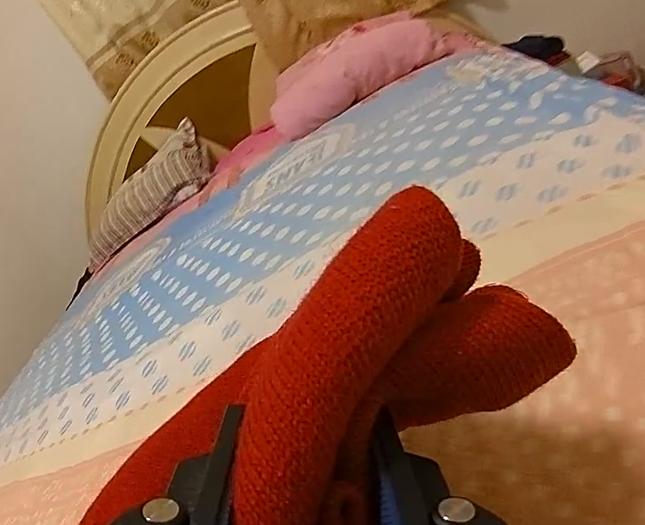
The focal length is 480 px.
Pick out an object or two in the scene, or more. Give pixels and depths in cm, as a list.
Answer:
- round headboard (181,91): 179.5 cm
- red garment (361,349): 9.2 cm
- striped pillow (149,200): 172.2 cm

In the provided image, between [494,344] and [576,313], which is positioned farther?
[576,313]

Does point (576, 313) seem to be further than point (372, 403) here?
Yes

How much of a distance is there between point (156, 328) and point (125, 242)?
113.5cm

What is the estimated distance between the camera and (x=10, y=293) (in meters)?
2.17

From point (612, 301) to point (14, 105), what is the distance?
2.44 m

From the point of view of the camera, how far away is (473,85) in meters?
0.84

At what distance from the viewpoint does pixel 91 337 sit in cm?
97.6

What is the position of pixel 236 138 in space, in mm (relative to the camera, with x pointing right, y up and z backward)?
(-344, 507, -1892)

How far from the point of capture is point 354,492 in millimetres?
84

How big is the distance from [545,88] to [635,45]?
1485mm

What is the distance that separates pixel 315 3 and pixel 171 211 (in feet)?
3.08

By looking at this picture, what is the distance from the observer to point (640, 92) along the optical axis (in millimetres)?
1637

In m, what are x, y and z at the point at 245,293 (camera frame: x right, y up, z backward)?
(-0.103, -0.041, -0.641)

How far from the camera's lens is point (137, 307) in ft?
3.05

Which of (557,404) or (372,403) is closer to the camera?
(372,403)

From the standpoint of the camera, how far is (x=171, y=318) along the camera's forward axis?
75.2cm

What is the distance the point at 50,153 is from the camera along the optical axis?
199.6 cm
